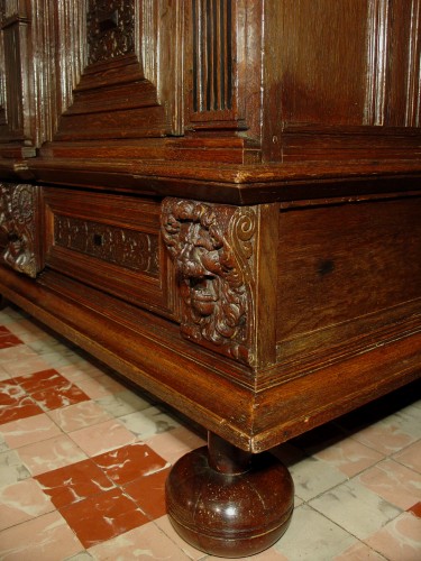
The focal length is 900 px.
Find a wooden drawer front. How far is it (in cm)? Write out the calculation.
Position in the image: (109, 245)
Edges: (44, 198), (170, 291)
Span in the image = sqrt((170 - 44)^2 + (291 - 198)^2) = 157 px
Physical span ≈ 25.8 cm
Depth = focal length * physical span / span in the image = 900 * 25.8 / 157 = 147.9 cm
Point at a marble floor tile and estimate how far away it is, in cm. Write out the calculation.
Position in the image: (356, 508)
Edges: (311, 500), (395, 517)
Span in the image = sqrt((395 - 311)^2 + (517 - 500)^2) = 86 px
Physical span ≈ 12.5 cm
Depth = focal length * physical span / span in the image = 900 * 12.5 / 86 = 130.8 cm
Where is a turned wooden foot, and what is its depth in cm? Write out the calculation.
Position in the image: (229, 499)
Edges: (166, 486), (291, 512)
Span in the image = sqrt((291 - 166)^2 + (512 - 486)^2) = 128 px
Physical span ≈ 17.1 cm
Depth = focal length * physical span / span in the image = 900 * 17.1 / 128 = 120.2 cm
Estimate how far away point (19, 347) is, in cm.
199.5
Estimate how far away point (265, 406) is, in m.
1.149
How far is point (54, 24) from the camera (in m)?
1.599
